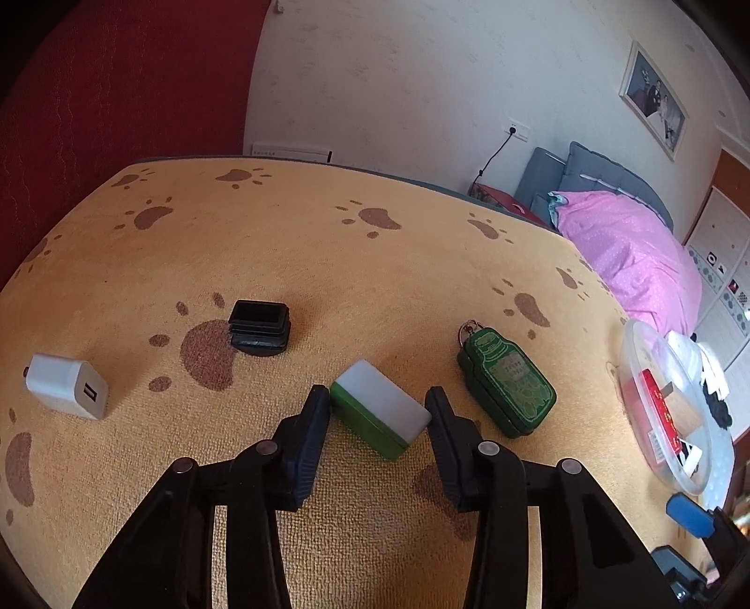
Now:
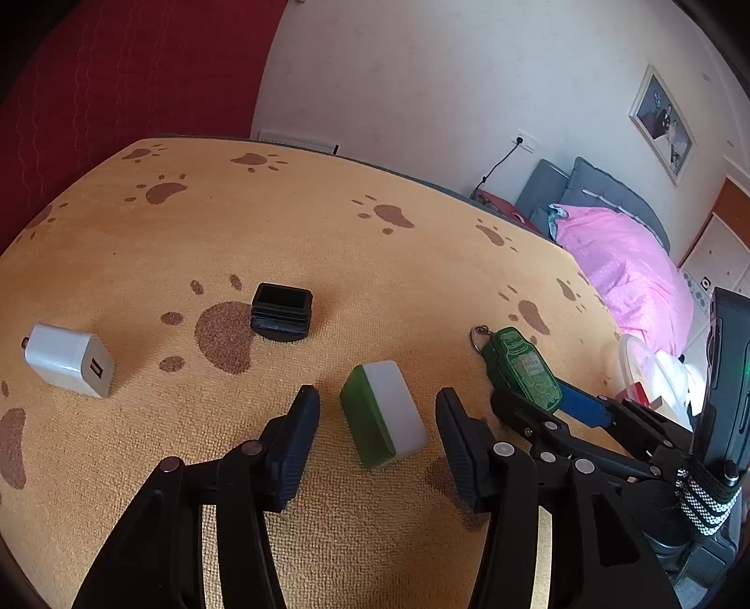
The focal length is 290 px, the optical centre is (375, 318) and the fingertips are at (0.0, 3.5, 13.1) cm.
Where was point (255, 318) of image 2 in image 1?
[234, 335]
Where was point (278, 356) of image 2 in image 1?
[259, 371]
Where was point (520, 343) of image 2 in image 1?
[498, 345]
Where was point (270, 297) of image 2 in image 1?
[246, 314]
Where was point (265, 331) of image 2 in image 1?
[244, 347]
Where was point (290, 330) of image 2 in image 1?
[269, 344]
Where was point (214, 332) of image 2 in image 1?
[199, 351]
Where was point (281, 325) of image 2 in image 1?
[259, 340]
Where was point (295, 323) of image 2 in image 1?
[272, 337]
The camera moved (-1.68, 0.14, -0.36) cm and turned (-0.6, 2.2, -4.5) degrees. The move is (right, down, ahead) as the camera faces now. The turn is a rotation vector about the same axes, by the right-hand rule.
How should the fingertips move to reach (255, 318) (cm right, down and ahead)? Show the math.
In image 1: (234, 335)
Lens distortion: too large to triangulate
Depth by eye ~ 13.0 cm
Right of the camera ~ -5.8 cm
Down from the camera ~ 0.0 cm
From the fingertips = (right, down, depth) - fingertips = (-5.8, 0.0, 13.0) - (0.0, 3.5, 13.1) = (-5.8, -3.5, -0.1) cm
Is that point where the fingertips would close? no
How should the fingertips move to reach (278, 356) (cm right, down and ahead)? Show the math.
In image 1: (259, 371)
Lens distortion: too large to triangulate
Depth by eye ~ 13.5 cm
Right of the camera ~ -4.8 cm
Down from the camera ~ 1.9 cm
From the fingertips = (right, down, depth) - fingertips = (-4.8, 1.9, 13.5) - (0.0, 3.5, 13.1) = (-4.8, -1.6, 0.4) cm
Is that point where the fingertips would close? maybe
